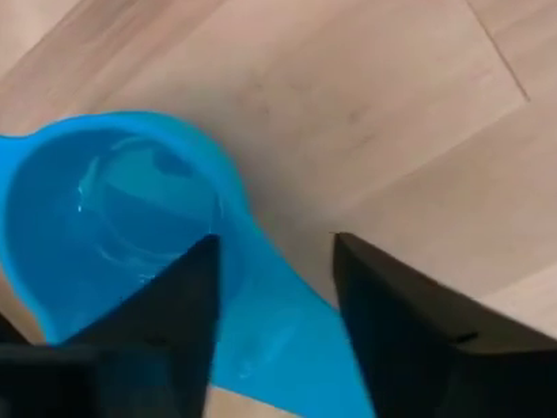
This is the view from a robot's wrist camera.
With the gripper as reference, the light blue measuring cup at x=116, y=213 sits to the left.
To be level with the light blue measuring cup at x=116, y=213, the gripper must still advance 2.5cm.
